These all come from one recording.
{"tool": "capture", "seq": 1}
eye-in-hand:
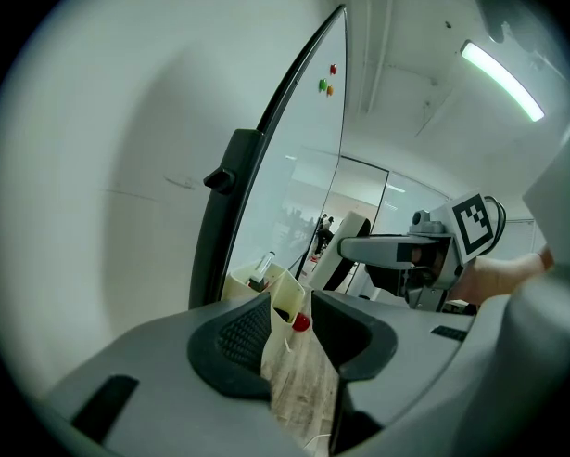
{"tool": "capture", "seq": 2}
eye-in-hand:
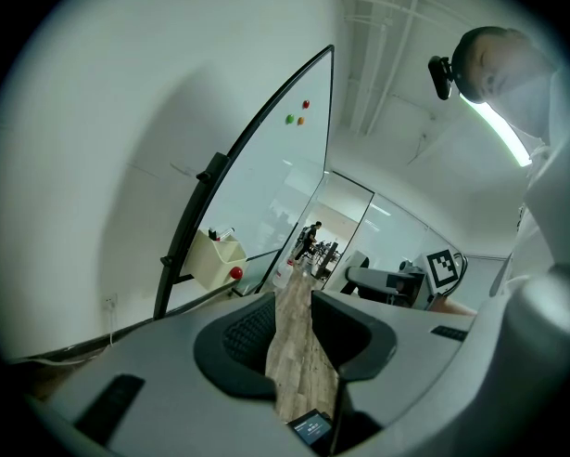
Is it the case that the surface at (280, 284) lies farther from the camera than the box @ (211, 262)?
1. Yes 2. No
1

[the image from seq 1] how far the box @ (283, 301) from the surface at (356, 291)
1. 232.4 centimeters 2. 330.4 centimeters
1

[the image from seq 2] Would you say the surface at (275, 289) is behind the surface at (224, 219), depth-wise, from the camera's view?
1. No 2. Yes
2

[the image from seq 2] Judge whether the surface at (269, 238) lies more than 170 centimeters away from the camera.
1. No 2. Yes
1

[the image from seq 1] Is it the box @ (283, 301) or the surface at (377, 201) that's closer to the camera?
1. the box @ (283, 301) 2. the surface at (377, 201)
1

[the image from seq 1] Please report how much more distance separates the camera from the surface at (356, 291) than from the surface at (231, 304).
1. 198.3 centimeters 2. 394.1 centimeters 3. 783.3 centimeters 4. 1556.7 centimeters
1

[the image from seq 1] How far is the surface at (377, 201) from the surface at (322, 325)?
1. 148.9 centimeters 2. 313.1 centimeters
2

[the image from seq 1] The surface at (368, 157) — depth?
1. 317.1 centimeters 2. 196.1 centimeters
2

